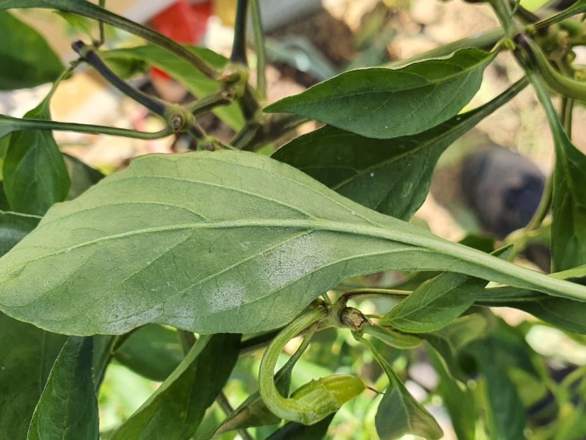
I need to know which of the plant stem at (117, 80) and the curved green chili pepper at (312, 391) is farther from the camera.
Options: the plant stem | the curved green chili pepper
the plant stem
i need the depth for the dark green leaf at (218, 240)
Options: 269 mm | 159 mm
159 mm
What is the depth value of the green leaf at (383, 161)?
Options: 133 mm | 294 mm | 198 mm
198 mm
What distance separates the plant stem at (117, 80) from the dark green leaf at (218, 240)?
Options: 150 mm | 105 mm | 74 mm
74 mm
